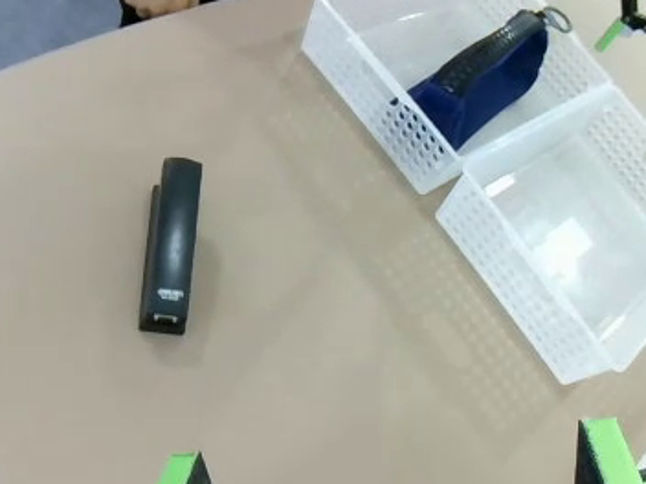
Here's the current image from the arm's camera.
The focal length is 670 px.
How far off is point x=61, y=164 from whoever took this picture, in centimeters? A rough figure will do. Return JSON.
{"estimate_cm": 49}

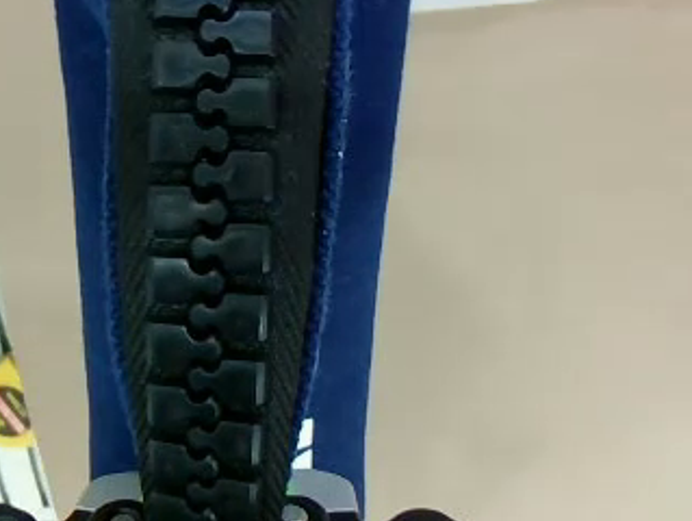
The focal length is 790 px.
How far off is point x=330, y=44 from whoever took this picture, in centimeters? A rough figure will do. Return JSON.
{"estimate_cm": 8}

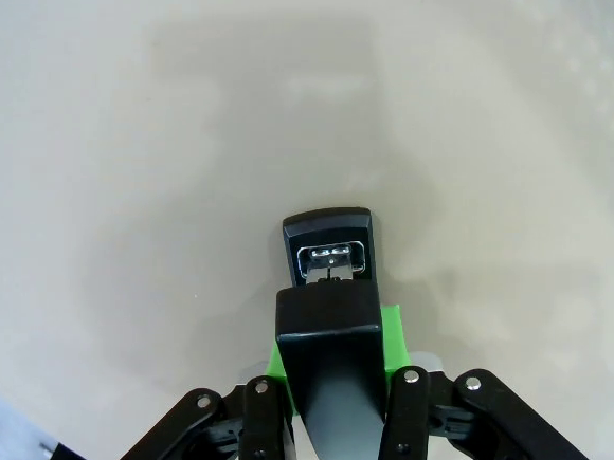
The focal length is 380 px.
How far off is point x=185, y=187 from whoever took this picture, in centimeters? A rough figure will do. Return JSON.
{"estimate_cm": 14}

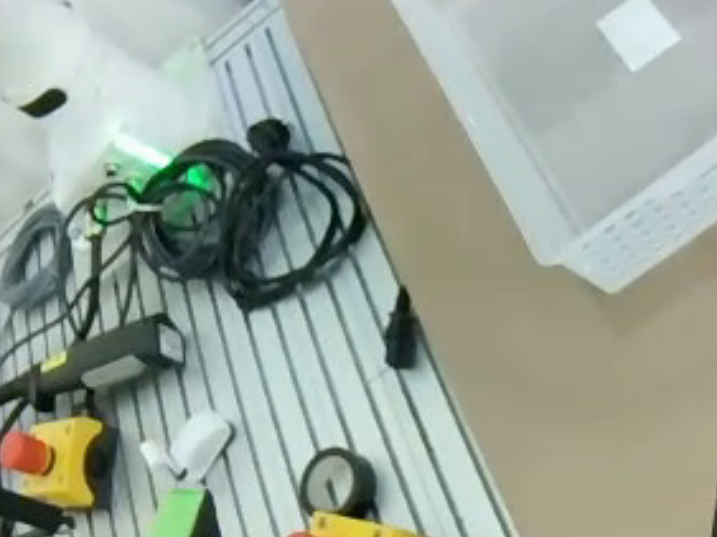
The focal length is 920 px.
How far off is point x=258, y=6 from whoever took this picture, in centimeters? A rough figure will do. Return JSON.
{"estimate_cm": 103}

